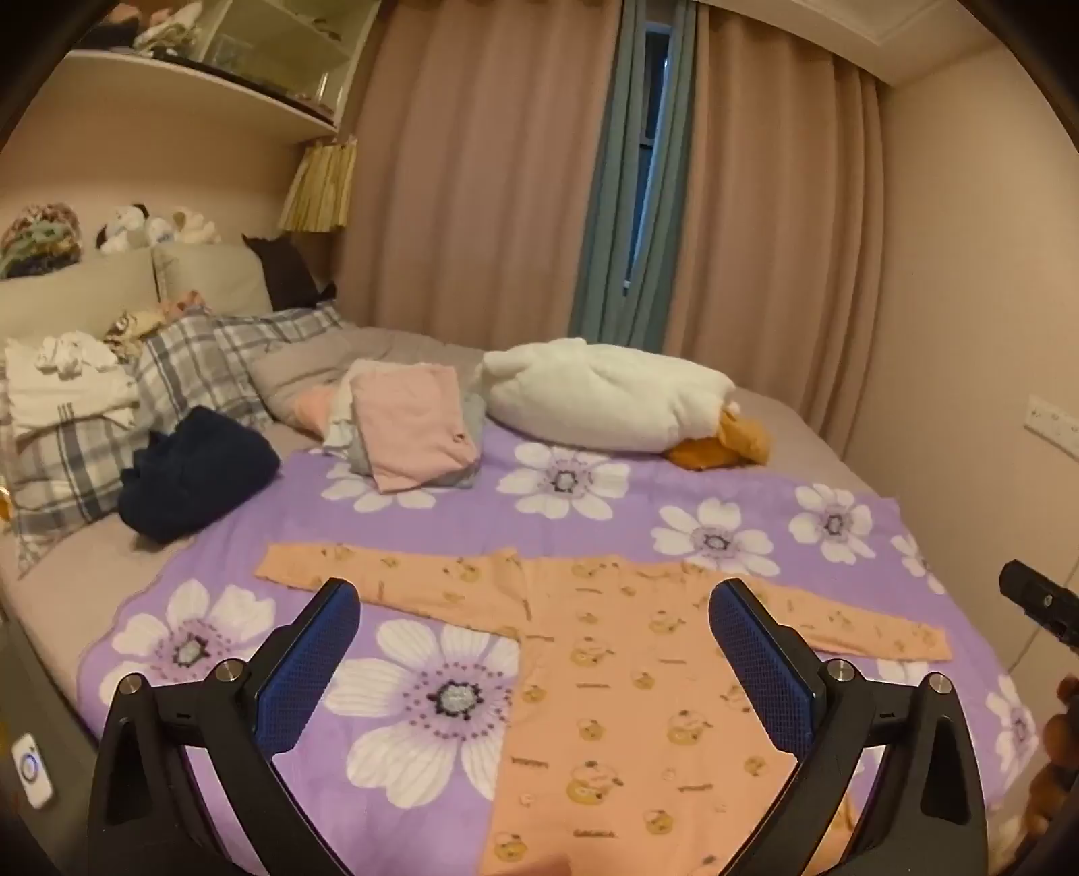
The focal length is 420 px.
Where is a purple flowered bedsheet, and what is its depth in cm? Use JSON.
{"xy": [398, 792], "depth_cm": 24.5}
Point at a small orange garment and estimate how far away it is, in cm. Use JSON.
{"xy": [740, 442], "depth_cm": 80.1}
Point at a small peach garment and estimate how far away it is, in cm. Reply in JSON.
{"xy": [638, 759], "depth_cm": 30.2}
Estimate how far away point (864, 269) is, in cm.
120.1
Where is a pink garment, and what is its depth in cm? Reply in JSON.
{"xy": [410, 421], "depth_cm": 74.8}
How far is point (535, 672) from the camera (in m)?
0.395
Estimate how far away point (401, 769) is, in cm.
26.6
